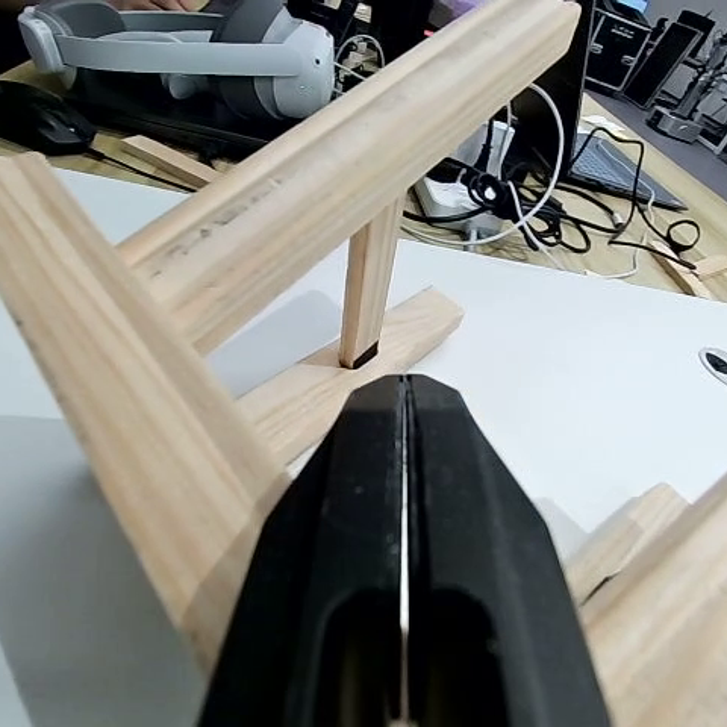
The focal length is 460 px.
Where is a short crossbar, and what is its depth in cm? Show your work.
Pixel: (370, 288)
Opposite edges: (347, 275), (390, 282)
Size in the image = sqrt((390 - 347)**2 + (282 - 275)**2) = 44 px
True size ~ 2.0 cm
Depth = focal length * true size / size in the image = 460 * 2.0 / 44 = 20.9 cm
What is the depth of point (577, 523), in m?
0.24
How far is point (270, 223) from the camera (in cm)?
12.4
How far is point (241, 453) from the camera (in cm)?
8.7
